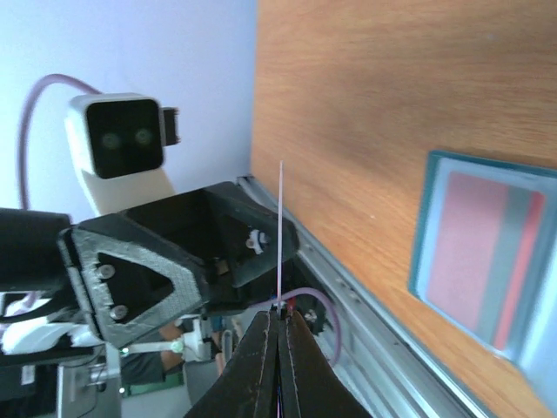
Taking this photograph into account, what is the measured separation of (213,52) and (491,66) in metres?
0.530

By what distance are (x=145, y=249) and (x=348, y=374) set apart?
278 millimetres

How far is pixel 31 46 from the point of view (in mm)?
529

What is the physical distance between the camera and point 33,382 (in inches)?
31.32

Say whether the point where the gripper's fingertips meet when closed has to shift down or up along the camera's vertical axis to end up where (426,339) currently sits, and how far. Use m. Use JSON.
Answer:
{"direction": "down", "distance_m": 0.060}

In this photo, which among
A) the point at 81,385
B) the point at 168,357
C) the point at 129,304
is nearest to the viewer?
the point at 129,304

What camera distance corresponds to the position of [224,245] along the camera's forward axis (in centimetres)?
20.4

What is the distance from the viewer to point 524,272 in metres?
0.161

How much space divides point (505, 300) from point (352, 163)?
17.7 cm

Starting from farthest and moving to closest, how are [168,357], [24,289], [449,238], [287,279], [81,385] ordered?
[168,357] → [81,385] → [287,279] → [24,289] → [449,238]

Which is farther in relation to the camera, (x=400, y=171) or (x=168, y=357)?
(x=168, y=357)

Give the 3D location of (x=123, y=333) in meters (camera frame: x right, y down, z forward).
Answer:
(-0.073, 0.061, 0.162)

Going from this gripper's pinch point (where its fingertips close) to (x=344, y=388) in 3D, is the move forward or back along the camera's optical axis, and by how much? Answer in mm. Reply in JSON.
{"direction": "back", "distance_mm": 38}

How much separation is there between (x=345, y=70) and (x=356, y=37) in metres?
0.030

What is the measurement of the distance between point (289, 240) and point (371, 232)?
0.514 feet

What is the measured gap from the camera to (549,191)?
0.150 meters

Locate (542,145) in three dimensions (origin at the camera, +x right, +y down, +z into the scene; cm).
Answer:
(12.7, -2.9, 16.1)

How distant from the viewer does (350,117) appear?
1.038 ft

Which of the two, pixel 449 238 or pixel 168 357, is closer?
pixel 449 238

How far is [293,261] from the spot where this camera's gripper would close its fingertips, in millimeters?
342

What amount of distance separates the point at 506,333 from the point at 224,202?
16.2cm

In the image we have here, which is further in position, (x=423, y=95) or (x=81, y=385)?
(x=81, y=385)

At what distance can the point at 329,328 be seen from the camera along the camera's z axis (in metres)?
0.376

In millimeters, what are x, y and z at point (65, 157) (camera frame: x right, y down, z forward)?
(-366, -86, 591)

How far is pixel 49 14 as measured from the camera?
52.3 cm

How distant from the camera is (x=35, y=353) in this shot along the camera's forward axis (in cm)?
43.3

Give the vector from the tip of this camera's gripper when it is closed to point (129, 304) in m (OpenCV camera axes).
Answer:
(-0.072, 0.014, 0.071)
